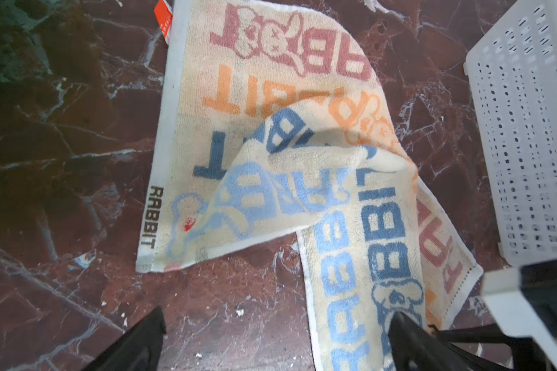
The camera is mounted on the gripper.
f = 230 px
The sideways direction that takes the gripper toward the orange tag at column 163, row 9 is left.
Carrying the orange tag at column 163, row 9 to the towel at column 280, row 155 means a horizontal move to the right in the frame.
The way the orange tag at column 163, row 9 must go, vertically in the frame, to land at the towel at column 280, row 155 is down.
